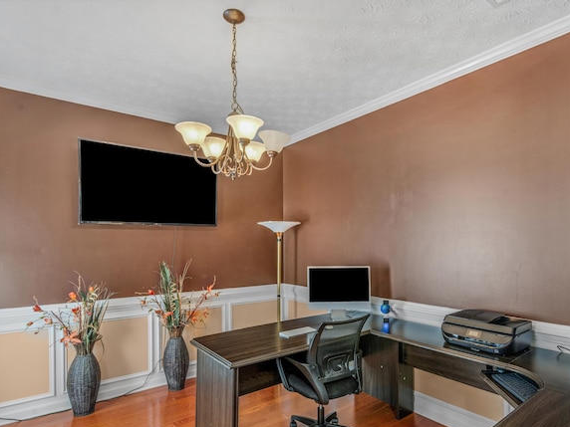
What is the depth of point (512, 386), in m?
1.781
